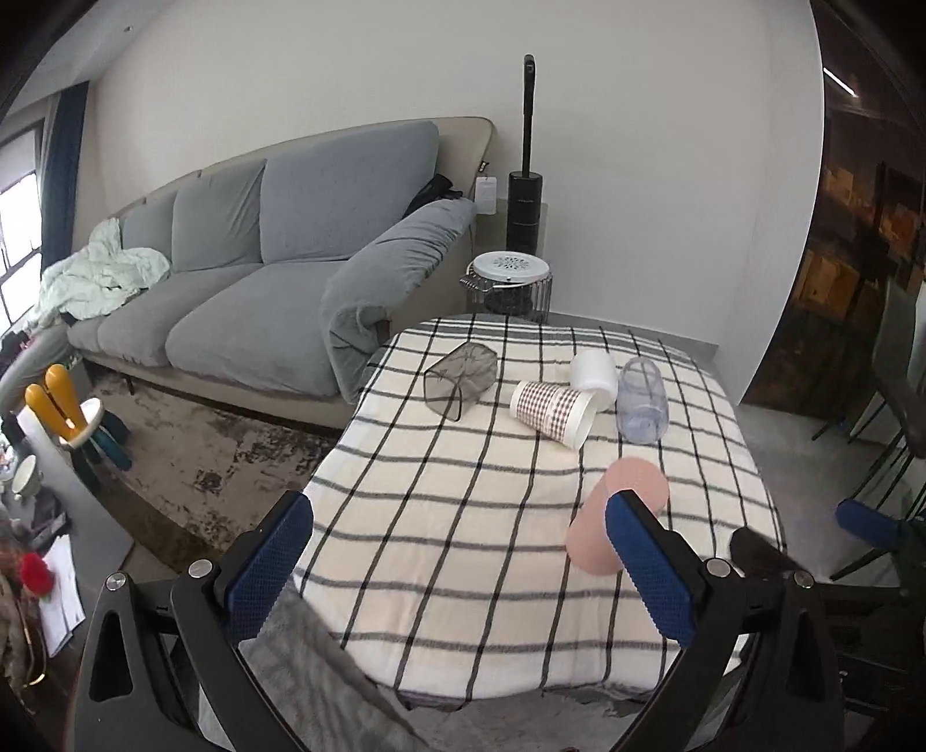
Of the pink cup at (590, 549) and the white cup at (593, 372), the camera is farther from the white cup.
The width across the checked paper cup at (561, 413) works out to 60 mm.
